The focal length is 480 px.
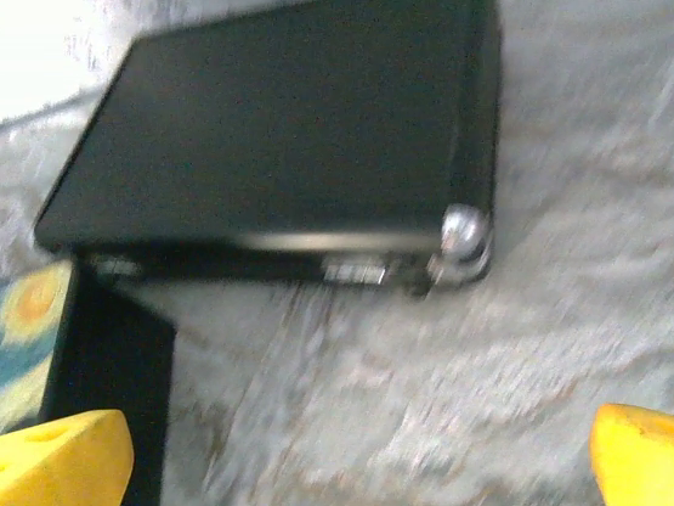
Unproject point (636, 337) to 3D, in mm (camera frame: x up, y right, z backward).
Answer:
(-40, 141, -216)

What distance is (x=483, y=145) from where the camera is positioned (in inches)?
9.07

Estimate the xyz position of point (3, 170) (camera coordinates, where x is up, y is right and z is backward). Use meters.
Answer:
(0.087, -0.352, -0.510)

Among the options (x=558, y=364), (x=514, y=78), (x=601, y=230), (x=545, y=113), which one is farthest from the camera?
(x=514, y=78)

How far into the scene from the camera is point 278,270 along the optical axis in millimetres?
268

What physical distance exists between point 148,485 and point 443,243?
0.207 m

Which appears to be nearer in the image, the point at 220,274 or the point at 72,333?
the point at 72,333

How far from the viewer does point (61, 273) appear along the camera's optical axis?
256 millimetres

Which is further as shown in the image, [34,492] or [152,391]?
[152,391]

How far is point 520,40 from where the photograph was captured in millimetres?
332

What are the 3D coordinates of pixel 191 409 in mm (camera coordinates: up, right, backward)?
(-94, -87, -288)

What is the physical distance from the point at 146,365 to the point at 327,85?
19.6 cm

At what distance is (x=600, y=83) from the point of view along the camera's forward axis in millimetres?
290

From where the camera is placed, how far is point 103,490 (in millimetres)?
87

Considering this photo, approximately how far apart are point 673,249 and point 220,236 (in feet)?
0.758

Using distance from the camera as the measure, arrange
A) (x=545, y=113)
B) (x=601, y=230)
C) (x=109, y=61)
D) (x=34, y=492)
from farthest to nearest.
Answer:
(x=109, y=61) → (x=545, y=113) → (x=601, y=230) → (x=34, y=492)

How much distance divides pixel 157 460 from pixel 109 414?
0.210 m

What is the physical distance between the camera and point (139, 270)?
1.038 feet

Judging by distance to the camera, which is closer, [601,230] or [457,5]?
[601,230]

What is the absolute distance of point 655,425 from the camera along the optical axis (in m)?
0.078

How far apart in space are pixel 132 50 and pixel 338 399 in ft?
1.056

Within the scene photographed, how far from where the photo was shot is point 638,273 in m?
0.229

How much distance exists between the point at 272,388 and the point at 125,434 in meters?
0.183
